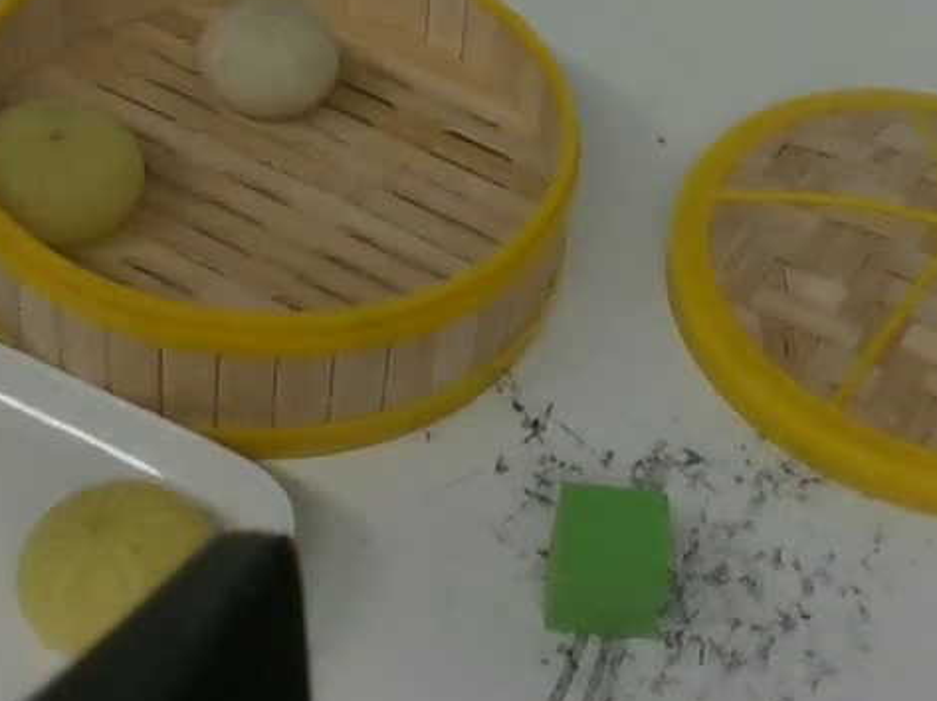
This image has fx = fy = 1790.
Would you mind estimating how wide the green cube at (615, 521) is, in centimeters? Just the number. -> 3.7
